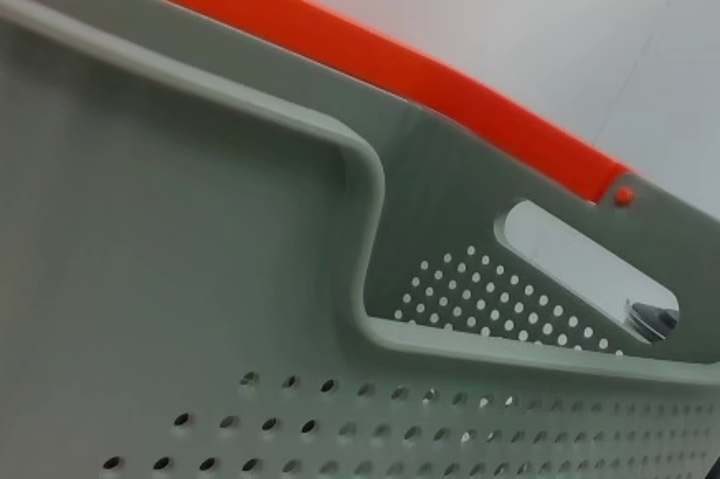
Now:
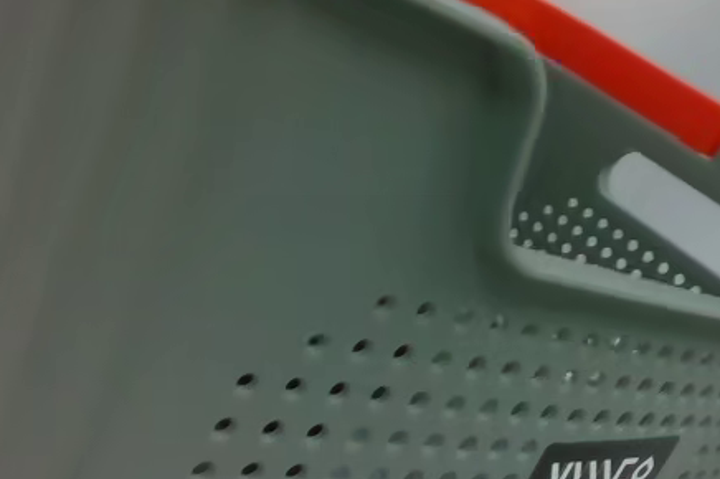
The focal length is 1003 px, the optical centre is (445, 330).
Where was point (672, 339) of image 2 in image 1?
[543, 392]
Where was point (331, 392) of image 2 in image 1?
[201, 468]
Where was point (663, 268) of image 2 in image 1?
[557, 311]
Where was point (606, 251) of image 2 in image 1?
[505, 296]
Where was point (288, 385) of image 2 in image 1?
[156, 465]
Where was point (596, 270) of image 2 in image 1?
[459, 335]
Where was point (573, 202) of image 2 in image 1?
[471, 250]
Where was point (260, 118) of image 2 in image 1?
[105, 221]
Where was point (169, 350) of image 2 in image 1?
[30, 442]
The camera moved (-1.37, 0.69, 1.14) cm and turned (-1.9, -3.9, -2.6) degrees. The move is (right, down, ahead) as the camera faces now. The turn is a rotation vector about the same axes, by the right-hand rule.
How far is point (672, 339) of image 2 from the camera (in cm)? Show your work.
Match in image 1: (543, 392)
Lens distortion: small
Without the rotation = (543, 392) rotated by (1.9, 3.9, 2.6) degrees = (610, 365)
Shift in x = 610 - 672 = -62 px
Pixels from centre = 610 - 445 = 165 px
Depth = (focal length * move right - pixels from centre * move ahead) / shift = (1003 * (-1.37) - 165 * 1.14) / (-62) = (-1374.11 - 188.1) / (-62) = -1562.21 / (-62) = 25.2 cm
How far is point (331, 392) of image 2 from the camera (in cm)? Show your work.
Match in image 1: (201, 468)
Lens distortion: small
Without the rotation = (201, 468) rotated by (1.9, 3.9, 2.6) degrees = (268, 423)
Shift in x = 268 - 331 = -63 px
Pixels from centre = 268 - 445 = -177 px
Depth = (focal length * move right - pixels from centre * move ahead) / shift = (1003 * (-1.37) - (-177) * 1.14) / (-63) = (-1374.11 - (-201.78)) / (-63) = -1172.33 / (-63) = 18.6 cm
